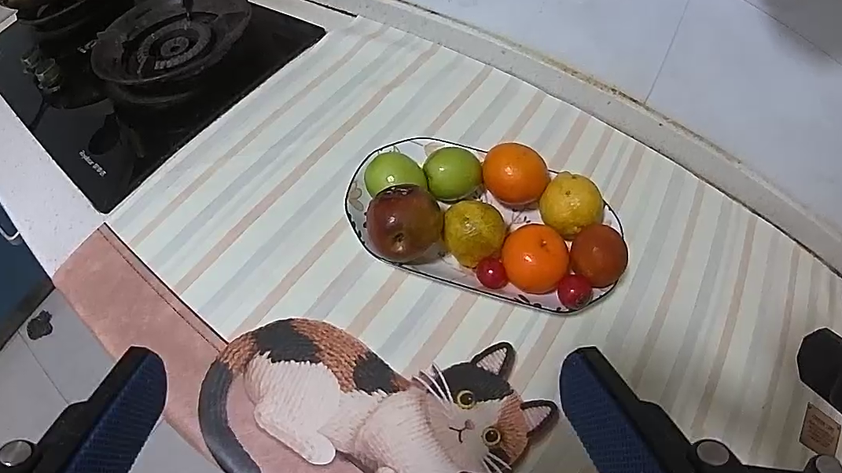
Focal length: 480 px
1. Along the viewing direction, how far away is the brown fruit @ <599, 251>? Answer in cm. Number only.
36.9
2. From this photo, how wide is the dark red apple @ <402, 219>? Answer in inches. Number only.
2.5
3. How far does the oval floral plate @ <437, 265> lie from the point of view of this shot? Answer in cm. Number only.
42.9
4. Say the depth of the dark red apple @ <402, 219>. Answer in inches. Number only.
15.3
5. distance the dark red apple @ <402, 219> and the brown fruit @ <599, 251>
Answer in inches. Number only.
6.7
